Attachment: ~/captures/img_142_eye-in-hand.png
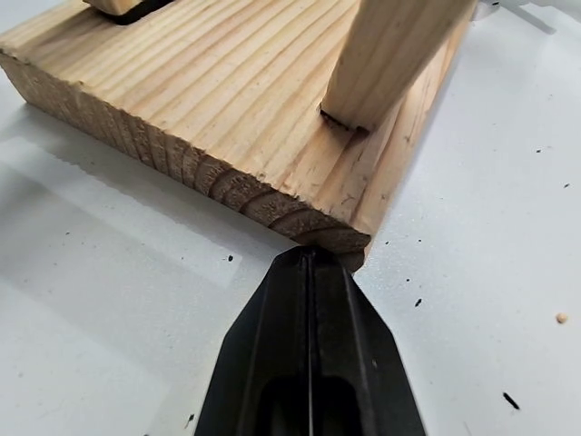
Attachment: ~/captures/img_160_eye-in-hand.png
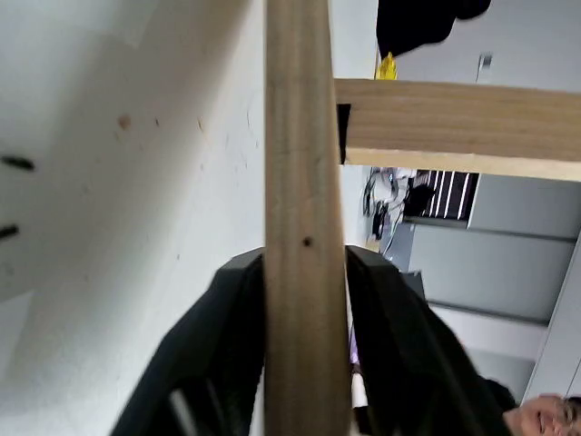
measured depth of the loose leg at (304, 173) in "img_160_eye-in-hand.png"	8.4cm
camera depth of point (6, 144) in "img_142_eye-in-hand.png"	10.6cm
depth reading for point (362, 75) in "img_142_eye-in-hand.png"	8.1cm
